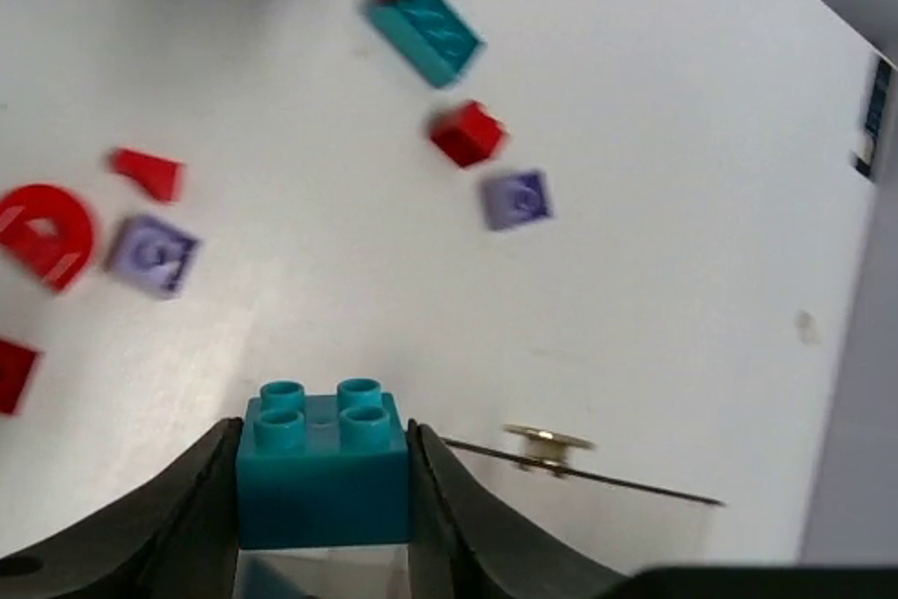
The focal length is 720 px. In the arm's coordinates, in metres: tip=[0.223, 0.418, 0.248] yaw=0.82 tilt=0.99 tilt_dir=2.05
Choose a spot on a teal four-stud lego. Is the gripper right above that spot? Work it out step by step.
Teal four-stud lego: pixel (323, 472)
Spot straight below the gripper: (327, 437)
Gap right in the picture ≈ -0.010 m
Gap up in the picture ≈ -0.004 m
Picture right, in the arm's axes = (cos(yaw), sin(yaw)) = (cos(0.82), sin(0.82)) = (0.682, 0.731)
Picture up, in the arm's axes = (-sin(yaw), cos(yaw)) = (-0.731, 0.682)
Move = gap right × picture right + gap up × picture up = -0.010 × (0.682, 0.731) + (-0.004) × (-0.731, 0.682) = (-0.004, -0.010) m
Goal = tip + move = (0.223, 0.418) + (-0.004, -0.010) = (0.219, 0.408) m
Distance to move = √((-0.004)² + (-0.010)²) = 0.011 m
Lined up (within 0.02 m)? 0.011 < 0.02, so yes
